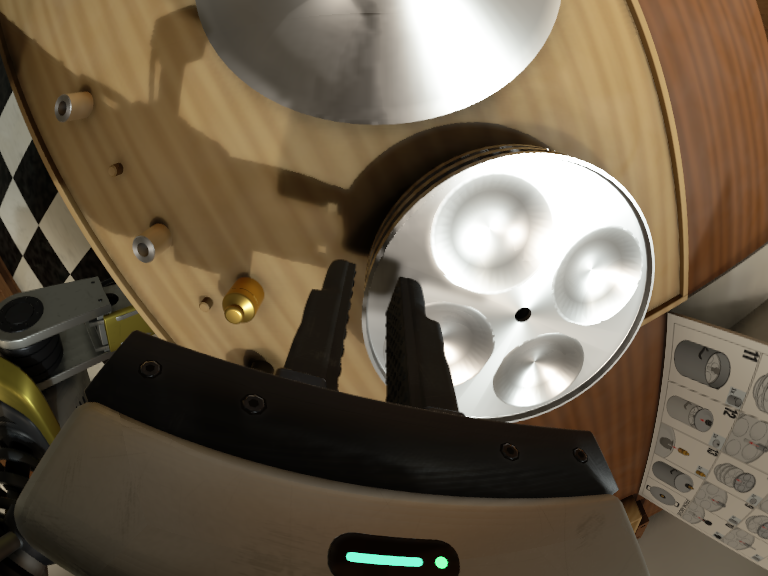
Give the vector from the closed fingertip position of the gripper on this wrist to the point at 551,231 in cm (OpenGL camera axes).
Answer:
(8.6, 2.7, -0.1)

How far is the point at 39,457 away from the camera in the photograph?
0.305 meters

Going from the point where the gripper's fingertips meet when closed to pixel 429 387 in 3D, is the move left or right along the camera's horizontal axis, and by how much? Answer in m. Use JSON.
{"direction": "right", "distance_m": 0.018}

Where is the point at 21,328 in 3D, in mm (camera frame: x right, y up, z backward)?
(-473, -53, -279)

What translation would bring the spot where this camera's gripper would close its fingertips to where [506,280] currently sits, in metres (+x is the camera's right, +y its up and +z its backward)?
(0.067, 0.004, -0.016)

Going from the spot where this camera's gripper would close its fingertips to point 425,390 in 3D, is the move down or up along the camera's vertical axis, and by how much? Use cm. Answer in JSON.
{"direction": "down", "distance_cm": 2.7}

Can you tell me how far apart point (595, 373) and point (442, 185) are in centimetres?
16.5

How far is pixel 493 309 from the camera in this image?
0.174m

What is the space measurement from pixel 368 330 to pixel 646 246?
0.161 metres

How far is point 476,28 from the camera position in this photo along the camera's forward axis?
12.3 cm

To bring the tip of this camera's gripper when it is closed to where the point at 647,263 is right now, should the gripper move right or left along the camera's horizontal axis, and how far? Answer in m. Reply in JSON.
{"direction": "right", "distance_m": 0.155}

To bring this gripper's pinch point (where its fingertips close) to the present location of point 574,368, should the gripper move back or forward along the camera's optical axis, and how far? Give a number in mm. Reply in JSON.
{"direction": "forward", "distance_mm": 47}

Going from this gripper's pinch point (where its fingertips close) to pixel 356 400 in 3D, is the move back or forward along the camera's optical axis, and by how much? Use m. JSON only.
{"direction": "back", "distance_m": 0.088}

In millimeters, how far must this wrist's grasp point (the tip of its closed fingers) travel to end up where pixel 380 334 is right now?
38

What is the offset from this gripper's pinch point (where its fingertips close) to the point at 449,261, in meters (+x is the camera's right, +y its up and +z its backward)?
(0.037, 0.013, -0.012)

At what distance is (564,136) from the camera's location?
0.166m

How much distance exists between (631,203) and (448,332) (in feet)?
0.402

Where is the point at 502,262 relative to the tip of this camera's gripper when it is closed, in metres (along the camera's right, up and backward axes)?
(0.065, 0.013, -0.017)

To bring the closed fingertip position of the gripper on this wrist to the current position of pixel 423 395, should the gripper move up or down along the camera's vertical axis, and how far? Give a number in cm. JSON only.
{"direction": "down", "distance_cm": 2.8}

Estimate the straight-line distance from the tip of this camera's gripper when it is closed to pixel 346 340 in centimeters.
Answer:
8.9
